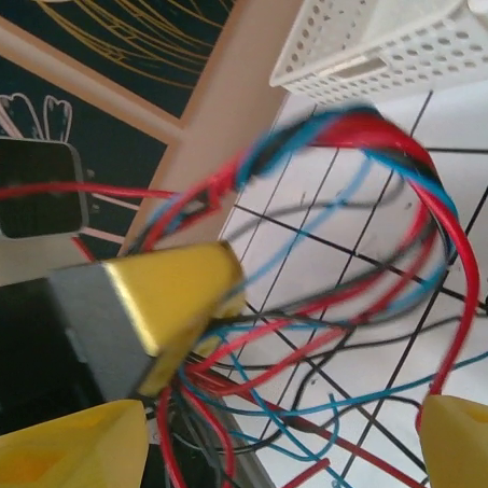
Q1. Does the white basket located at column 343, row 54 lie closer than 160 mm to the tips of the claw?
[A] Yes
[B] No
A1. B

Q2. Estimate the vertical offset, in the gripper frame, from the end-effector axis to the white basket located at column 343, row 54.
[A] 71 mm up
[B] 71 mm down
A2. A

